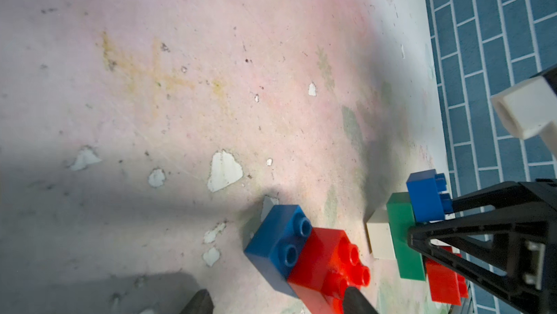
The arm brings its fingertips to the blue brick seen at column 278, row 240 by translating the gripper 0.0 cm right, 0.8 cm up and 1.8 cm forward.
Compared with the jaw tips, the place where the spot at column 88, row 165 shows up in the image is higher.
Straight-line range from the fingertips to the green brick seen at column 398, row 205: 14.2 cm.
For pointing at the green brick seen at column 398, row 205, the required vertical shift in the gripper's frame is down.
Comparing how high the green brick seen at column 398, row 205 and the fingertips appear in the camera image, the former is higher.
